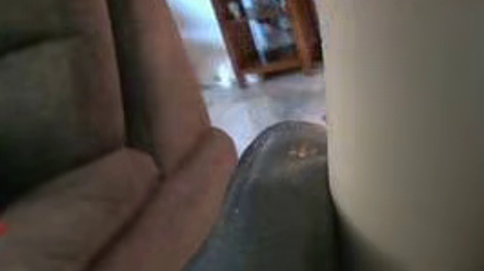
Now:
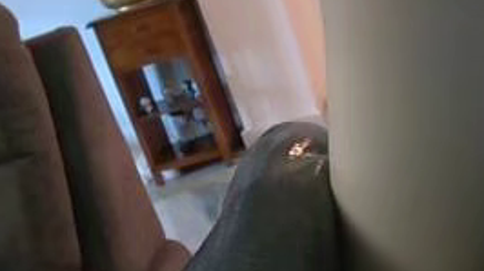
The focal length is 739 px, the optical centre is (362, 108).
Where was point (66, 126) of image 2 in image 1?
[119, 11]
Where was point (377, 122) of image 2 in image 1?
moved
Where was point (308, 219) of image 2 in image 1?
on the gripper
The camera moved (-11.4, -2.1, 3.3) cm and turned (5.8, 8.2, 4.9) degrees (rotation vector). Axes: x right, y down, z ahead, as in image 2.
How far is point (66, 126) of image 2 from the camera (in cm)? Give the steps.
Match in image 1: (119, 11)
Lens distortion: small
Without the rotation = (119, 11) rotated by (-5.8, -8.2, -4.9) degrees = (-7, 110)
Shift in x = -7 − 66 = -73 px
Pixels from centre = -7 − 362 = -369 px
Depth = (focal length × move right − pixels from centre × move ahead) / shift = (739 × (-11.4) − (-369) × 3.3) / (-73) = (-8424.6 − (-1217.7)) / (-73) = -7206.9 / (-73) = 98.7 cm
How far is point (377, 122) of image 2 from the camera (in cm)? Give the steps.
Match in image 1: it moved, so can't triangulate
Estimated depth ≈ 6.6 cm
